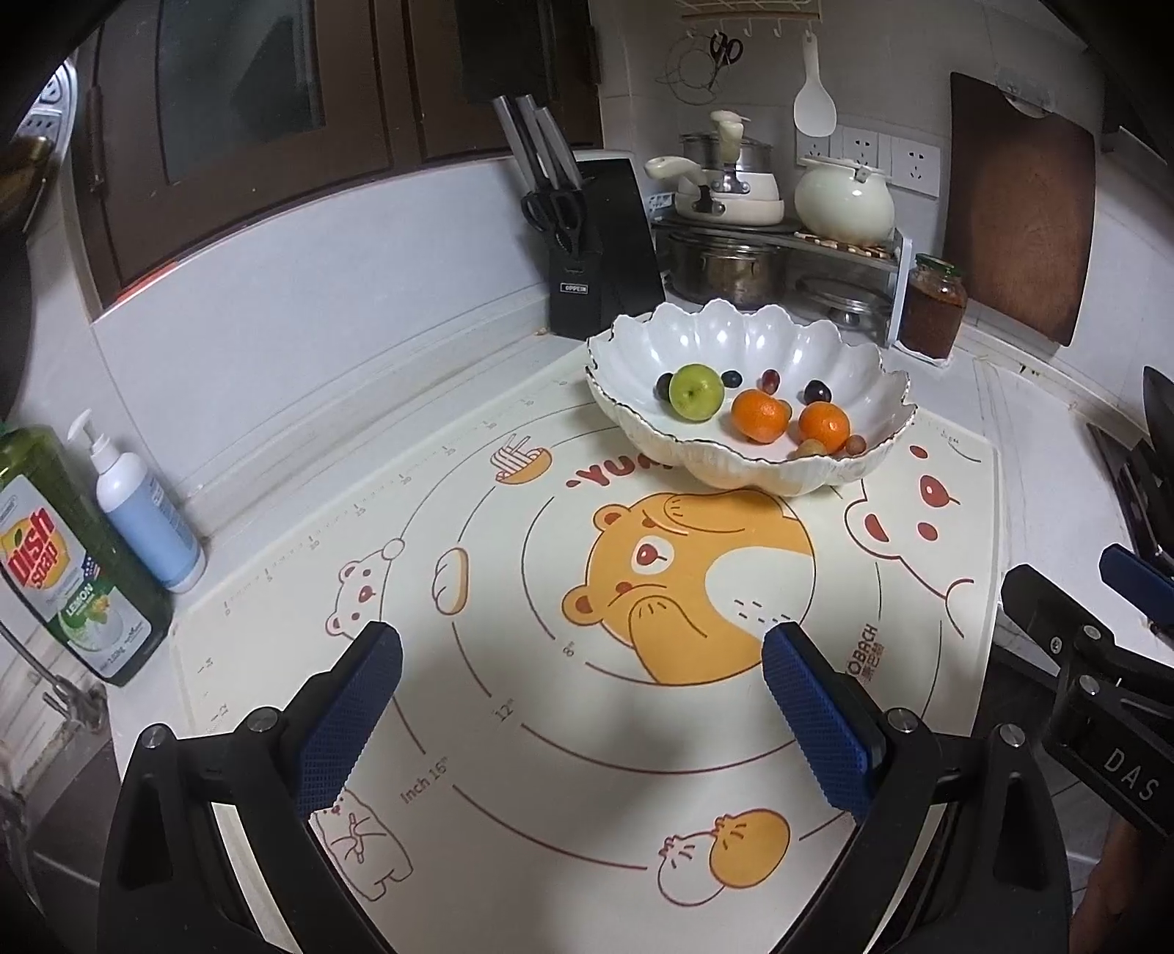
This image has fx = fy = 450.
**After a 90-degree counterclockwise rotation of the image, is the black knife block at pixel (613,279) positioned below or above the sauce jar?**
Below.

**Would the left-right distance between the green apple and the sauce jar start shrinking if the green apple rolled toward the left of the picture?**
No.

